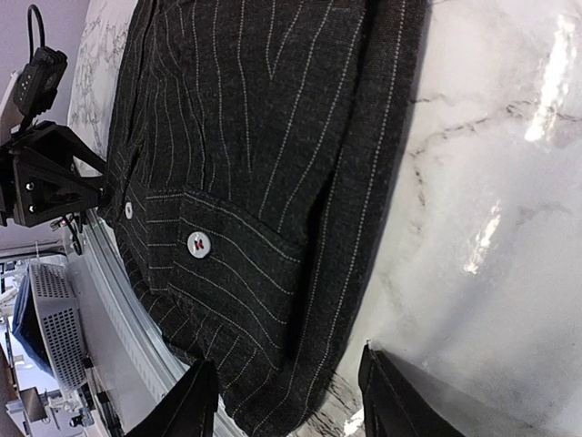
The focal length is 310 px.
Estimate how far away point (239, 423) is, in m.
0.110
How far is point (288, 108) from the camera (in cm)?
9.1
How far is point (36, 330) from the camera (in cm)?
52.4
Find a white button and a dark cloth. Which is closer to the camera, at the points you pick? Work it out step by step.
White button: pixel (198, 241), depth: about 12.9 cm
Dark cloth: pixel (259, 111), depth: about 9.9 cm
Comparison: 9.9 < 12.9
Closer to the camera: dark cloth
